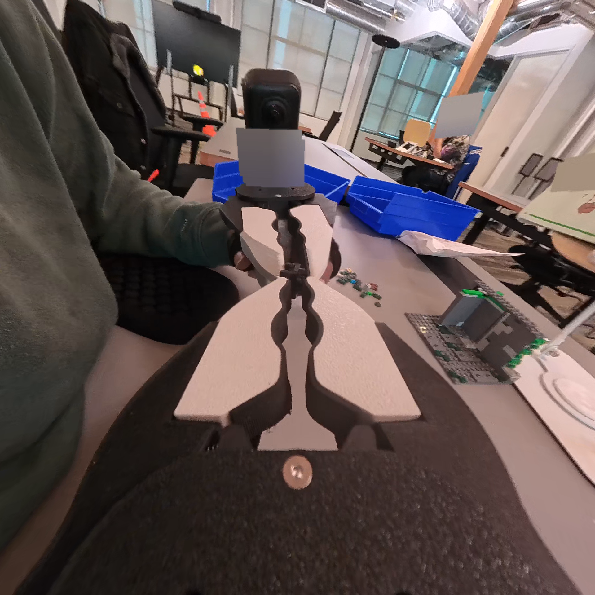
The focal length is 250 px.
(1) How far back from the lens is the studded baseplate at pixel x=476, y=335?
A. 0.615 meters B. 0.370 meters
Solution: B
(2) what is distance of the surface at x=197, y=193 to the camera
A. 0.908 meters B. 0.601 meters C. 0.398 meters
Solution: B
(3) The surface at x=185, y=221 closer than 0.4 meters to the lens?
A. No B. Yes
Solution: B
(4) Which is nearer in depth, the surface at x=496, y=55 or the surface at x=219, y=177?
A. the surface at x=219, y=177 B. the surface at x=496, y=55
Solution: A
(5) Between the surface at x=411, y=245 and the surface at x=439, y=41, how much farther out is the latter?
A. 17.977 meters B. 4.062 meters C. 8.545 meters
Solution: B
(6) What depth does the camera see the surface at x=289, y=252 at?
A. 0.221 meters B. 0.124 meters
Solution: A
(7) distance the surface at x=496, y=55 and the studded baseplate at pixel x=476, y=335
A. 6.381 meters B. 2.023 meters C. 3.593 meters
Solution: A
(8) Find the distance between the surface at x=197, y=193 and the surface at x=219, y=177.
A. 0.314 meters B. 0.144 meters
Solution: B
